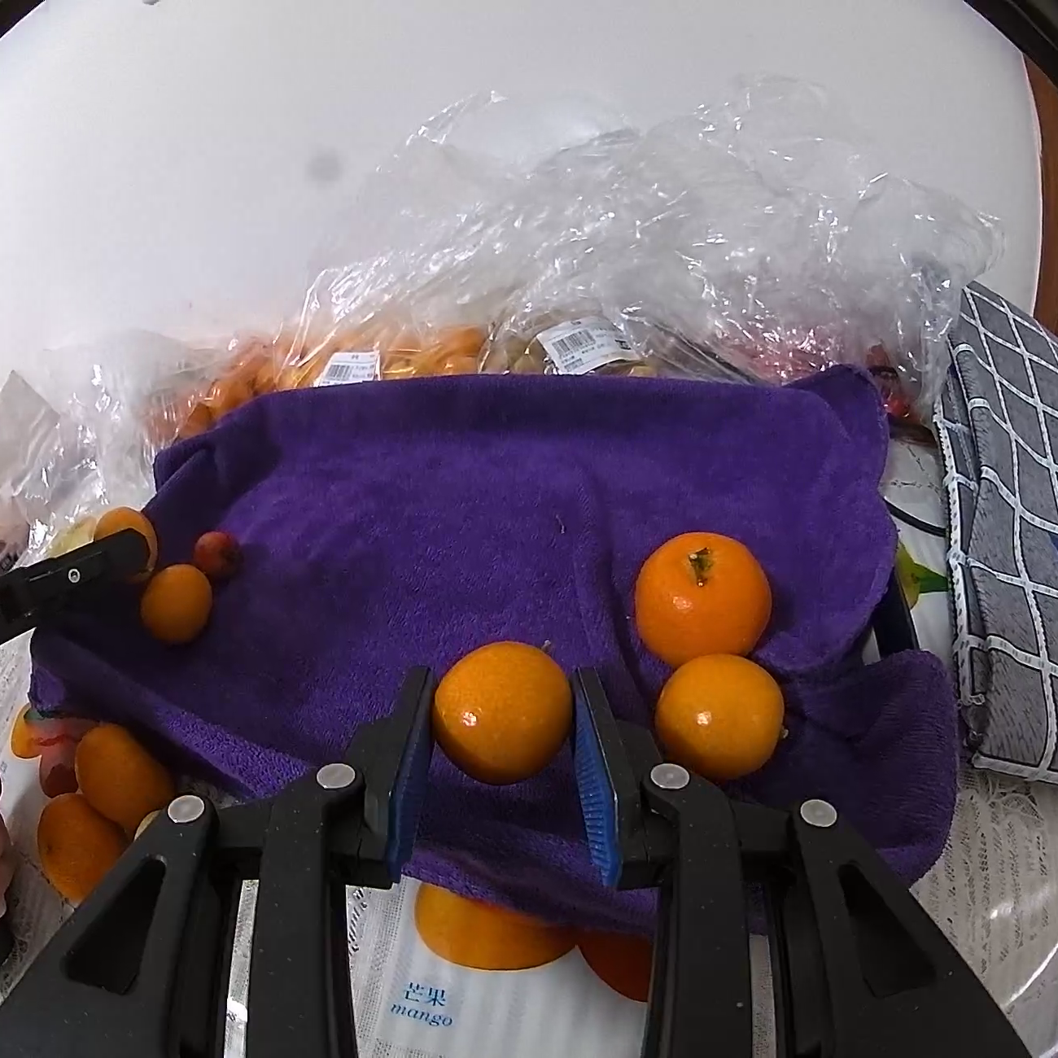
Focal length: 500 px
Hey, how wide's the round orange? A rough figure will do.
Best guess: 32 millimetres.

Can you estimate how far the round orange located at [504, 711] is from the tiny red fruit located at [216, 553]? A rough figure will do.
Just about 172 millimetres.

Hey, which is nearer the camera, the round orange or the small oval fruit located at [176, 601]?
The round orange, by the look of it.

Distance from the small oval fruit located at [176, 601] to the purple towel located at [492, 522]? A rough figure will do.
Roughly 140 millimetres.

